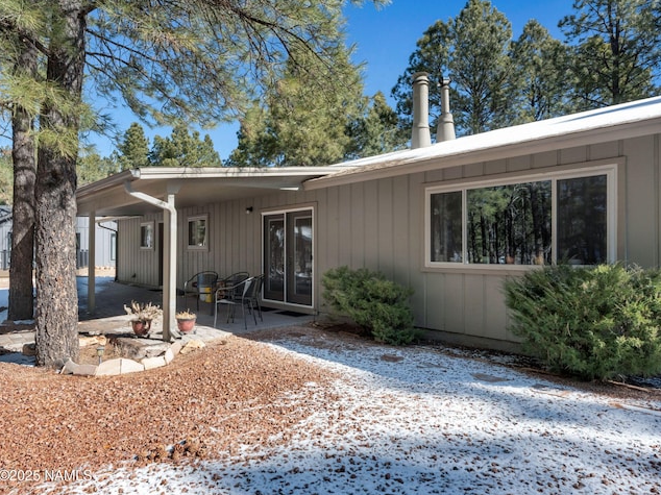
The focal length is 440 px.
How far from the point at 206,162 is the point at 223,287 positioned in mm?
18135

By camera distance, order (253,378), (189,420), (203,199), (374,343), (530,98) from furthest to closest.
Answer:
(530,98) → (203,199) → (374,343) → (253,378) → (189,420)

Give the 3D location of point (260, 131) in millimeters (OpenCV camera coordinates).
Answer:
(-990, -1629, 6162)

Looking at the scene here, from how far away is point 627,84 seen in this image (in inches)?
573

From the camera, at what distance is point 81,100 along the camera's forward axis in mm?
4314

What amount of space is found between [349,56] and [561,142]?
250cm

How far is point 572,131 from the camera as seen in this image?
4.19 metres

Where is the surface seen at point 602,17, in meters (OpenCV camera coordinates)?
(9.12, -7.74, 14.71)

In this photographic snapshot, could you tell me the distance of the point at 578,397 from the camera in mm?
3413

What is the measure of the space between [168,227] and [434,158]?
10.9 ft

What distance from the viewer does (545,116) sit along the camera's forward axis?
16209 mm

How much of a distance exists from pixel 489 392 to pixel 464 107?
14922 millimetres

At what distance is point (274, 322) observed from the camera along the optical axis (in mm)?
6780

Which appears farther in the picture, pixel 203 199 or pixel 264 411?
pixel 203 199

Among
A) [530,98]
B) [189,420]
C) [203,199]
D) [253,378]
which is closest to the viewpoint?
[189,420]

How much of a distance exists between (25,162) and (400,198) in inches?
235

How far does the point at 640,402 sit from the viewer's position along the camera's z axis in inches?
131

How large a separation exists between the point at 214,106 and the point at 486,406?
4621 millimetres

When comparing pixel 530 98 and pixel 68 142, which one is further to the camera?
pixel 530 98

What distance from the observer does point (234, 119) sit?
224 inches

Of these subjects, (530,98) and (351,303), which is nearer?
(351,303)

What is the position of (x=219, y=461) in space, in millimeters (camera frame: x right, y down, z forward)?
(-614, 1182, 2421)

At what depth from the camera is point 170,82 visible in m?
5.52
